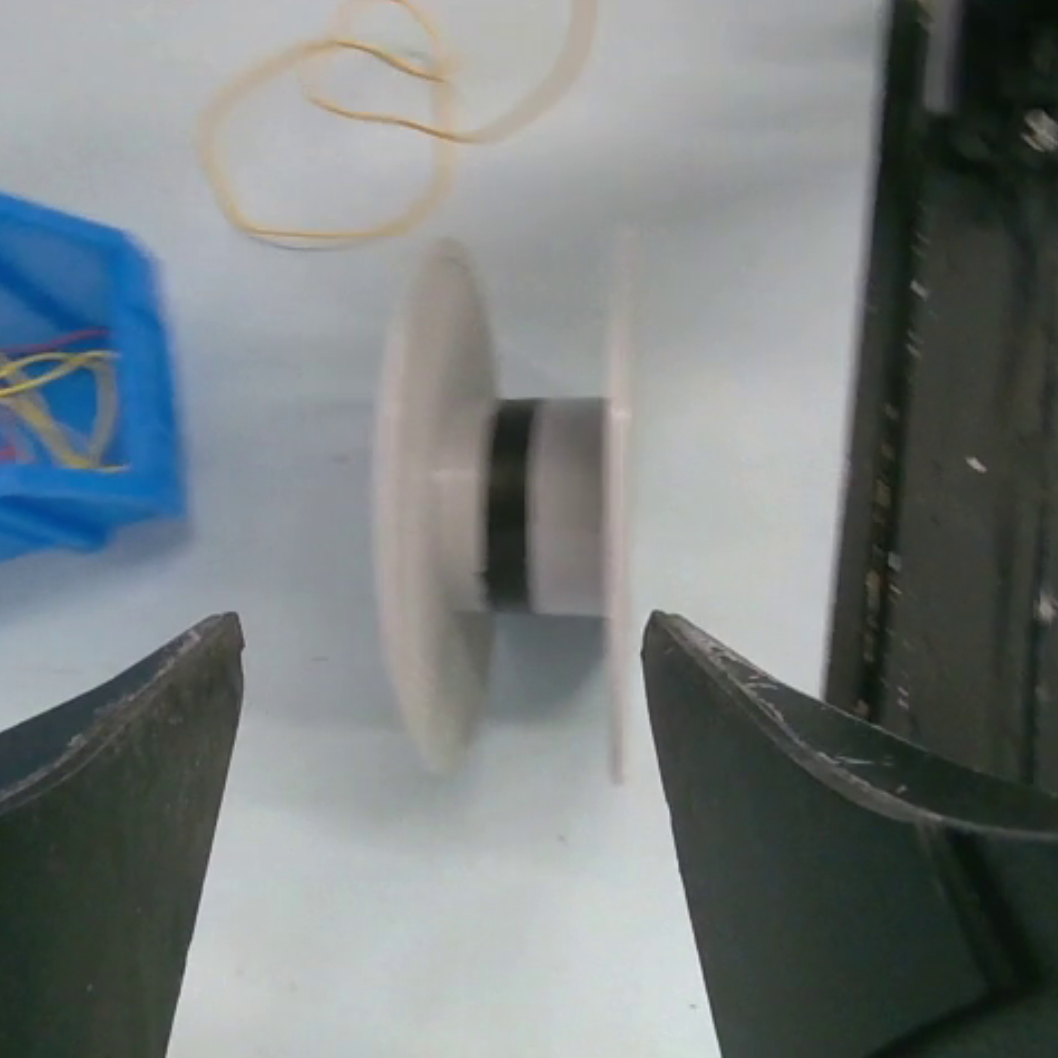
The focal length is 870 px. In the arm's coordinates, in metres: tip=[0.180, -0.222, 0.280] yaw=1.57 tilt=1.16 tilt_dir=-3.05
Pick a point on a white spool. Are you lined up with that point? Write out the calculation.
White spool: at (501, 494)
Where the gripper would land if lowered vertically: (576, 716)
Offset right in the image ≈ -0.011 m
Offset up in the image ≈ 0.068 m
Image right, in the arm's axes = (cos(yaw), sin(yaw)) = (cos(1.57), sin(1.57)) = (0.001, 1.000)
Image up, in the arm's axes = (-sin(yaw), cos(yaw)) = (-1.000, 0.001)
Move = offset right * image right + offset up * image up = -0.011 * (0.001, 1.000) + 0.068 * (-1.000, 0.001) = (-0.068, -0.011) m
Goal = tip + move = (0.180, -0.222) + (-0.068, -0.011) = (0.112, -0.233) m
Distance to move = sqrt((-0.068)^2 + (-0.011)^2) = 0.069 m
Lined up (within 0.02 m)? 0.069 >= 0.02, so no
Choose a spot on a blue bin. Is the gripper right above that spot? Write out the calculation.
Blue bin: at (10, 275)
Where the gripper would land if lowered vertically: (576, 716)
Offset right in the image ≈ -0.278 m
Offset up in the image ≈ 0.228 m
Image right, in the arm's axes = (cos(yaw), sin(yaw)) = (cos(1.57), sin(1.57)) = (0.001, 1.000)
Image up, in the arm's axes = (-sin(yaw), cos(yaw)) = (-1.000, 0.001)
Move = offset right * image right + offset up * image up = -0.278 * (0.001, 1.000) + 0.228 * (-1.000, 0.001) = (-0.228, -0.278) m
Goal = tip + move = (0.180, -0.222) + (-0.228, -0.278) = (-0.048, -0.500) m
Distance to move = sqrt((-0.228)^2 + (-0.278)^2) = 0.360 m
Lined up (within 0.02 m)? 0.360 >= 0.02, so no
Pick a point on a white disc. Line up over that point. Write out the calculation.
White disc: at (436, 389)
Where the gripper would land if lowered vertically: (576, 716)
Offset right in the image ≈ -0.030 m
Offset up in the image ≈ 0.102 m
Image right, in the arm's axes = (cos(yaw), sin(yaw)) = (cos(1.57), sin(1.57)) = (0.001, 1.000)
Image up, in the arm's axes = (-sin(yaw), cos(yaw)) = (-1.000, 0.001)
Move = offset right * image right + offset up * image up = -0.030 * (0.001, 1.000) + 0.102 * (-1.000, 0.001) = (-0.102, -0.030) m
Goal = tip + move = (0.180, -0.222) + (-0.102, -0.030) = (0.078, -0.252) m
Distance to move = sqrt((-0.102)^2 + (-0.030)^2) = 0.106 m
Lined up already (within 0.02 m)? 0.106 >= 0.02, so no
